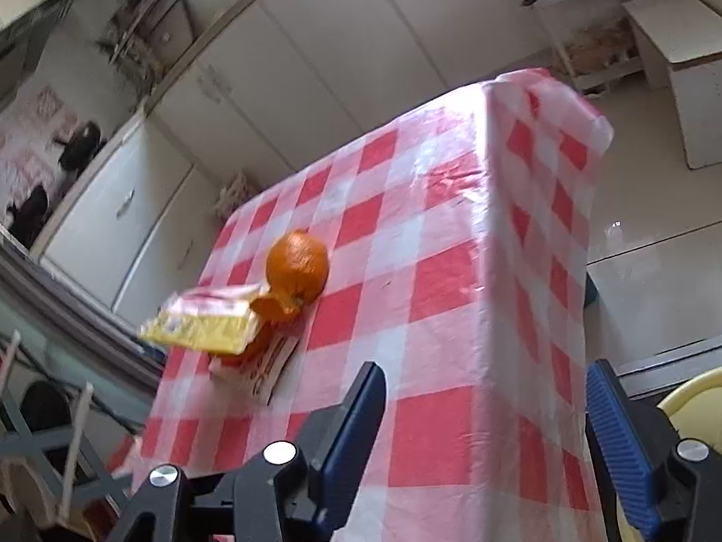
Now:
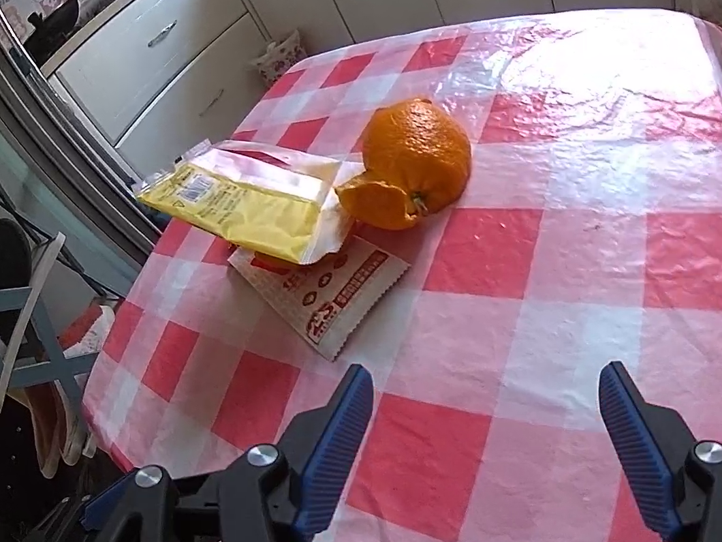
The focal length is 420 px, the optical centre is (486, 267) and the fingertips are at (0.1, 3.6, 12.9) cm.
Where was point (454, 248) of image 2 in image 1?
[320, 321]
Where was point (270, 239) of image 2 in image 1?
[220, 344]
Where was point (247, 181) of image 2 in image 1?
[202, 313]
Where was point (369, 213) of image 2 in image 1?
[271, 315]
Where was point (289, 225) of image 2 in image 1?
[230, 333]
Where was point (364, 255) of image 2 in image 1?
[277, 340]
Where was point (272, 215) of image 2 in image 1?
[220, 330]
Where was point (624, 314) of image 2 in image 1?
[398, 330]
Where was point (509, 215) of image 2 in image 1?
[346, 291]
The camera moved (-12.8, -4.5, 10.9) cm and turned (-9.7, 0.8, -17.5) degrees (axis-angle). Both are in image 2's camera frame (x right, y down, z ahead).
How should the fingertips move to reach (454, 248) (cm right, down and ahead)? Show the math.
In image 1: (320, 321)
Lens distortion: too large to triangulate
Depth ~ 22.5 cm
Right of the camera = (x - centre x) * depth / focal length = (454 - 486) * 22.5 / 420 = -1.7 cm
Down from the camera = (y - centre y) * depth / focal length = (248 - 267) * 22.5 / 420 = -1.0 cm
Offset = (right, down, depth) - fingertips = (-1.7, -1.0, 22.5) - (0.1, 3.6, 12.9) = (-1.8, -4.6, 9.6) cm
Between the fingers? no
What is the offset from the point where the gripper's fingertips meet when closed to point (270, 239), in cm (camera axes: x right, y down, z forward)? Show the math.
In image 1: (220, 344)
Lens distortion: too large to triangulate
Depth ~ 20.3 cm
Right of the camera ~ -11.5 cm
Down from the camera ~ -1.5 cm
Offset = (right, down, depth) - fingertips = (-11.5, -1.5, 20.3) - (0.1, 3.6, 12.9) = (-11.6, -5.1, 7.4) cm
Between the fingers? no
